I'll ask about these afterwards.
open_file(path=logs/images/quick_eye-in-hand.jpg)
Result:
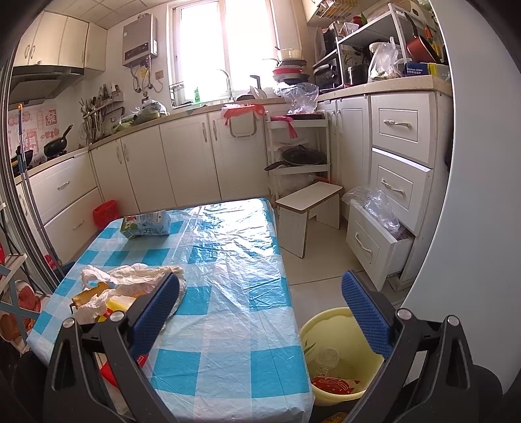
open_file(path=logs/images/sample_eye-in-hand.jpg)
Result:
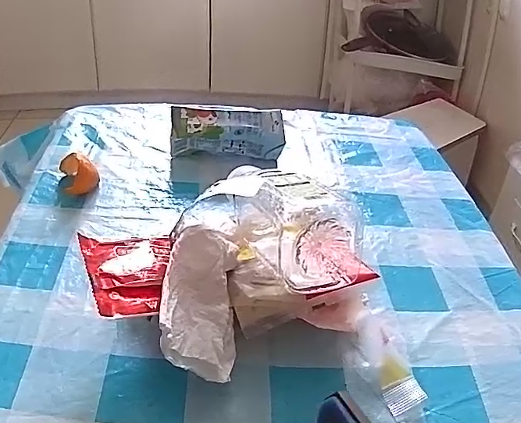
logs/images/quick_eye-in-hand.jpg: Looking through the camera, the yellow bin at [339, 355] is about 378 mm away.
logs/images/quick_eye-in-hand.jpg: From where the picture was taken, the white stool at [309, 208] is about 861 mm away.
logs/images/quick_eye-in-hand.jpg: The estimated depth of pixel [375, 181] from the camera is 701 mm.
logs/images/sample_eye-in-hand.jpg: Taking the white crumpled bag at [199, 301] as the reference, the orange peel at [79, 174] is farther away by 133 mm.
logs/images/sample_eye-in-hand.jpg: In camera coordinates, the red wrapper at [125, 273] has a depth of 301 mm.
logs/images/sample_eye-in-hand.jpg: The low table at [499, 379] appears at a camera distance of 334 mm.
